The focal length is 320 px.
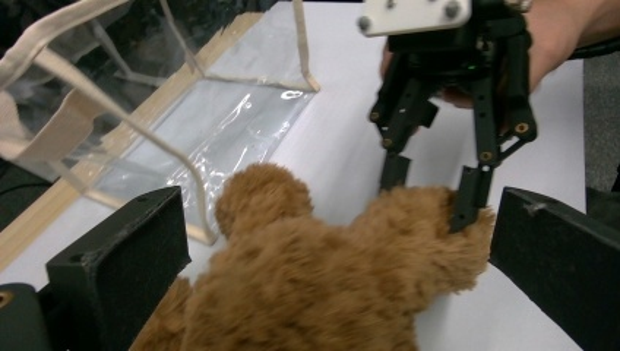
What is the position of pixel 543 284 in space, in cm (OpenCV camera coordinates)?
(5.5, 2.6, 7.5)

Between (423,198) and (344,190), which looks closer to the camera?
(423,198)

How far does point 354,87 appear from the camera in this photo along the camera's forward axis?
41.8 cm

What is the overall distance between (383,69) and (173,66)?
0.36 metres

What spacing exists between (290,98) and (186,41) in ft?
0.56

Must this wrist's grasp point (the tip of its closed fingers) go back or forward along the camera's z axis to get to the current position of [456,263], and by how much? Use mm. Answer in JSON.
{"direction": "forward", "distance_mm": 72}

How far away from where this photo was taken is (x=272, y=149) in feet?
1.23

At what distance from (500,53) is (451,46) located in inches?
1.63

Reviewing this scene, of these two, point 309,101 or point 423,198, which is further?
point 309,101

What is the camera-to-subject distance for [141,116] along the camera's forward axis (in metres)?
0.46

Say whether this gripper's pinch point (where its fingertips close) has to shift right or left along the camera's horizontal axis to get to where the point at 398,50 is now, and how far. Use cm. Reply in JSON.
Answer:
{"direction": "right", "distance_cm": 4.4}

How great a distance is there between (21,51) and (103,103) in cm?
4.5

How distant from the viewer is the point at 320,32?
0.52m

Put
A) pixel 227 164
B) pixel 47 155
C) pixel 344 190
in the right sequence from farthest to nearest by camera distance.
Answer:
pixel 227 164, pixel 344 190, pixel 47 155

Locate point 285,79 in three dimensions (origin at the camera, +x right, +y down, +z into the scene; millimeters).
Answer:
(-34, -136, 448)

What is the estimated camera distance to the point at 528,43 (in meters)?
0.18

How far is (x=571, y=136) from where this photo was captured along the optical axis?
311mm

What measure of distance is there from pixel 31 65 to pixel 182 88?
31.7 cm

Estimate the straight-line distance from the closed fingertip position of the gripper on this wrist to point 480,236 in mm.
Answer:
124

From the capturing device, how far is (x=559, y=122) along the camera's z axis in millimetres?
324

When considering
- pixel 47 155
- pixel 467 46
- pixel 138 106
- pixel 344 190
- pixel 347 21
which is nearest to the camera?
pixel 467 46

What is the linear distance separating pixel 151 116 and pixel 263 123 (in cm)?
18.0

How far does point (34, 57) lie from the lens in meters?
0.18

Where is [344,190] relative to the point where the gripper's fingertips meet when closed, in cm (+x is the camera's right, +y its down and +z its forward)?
(2.5, 0.8, 20.7)

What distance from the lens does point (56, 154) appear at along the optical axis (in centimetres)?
22.2

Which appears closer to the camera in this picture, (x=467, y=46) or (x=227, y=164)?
(x=467, y=46)

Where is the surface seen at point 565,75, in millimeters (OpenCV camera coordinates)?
(295, -116, 364)
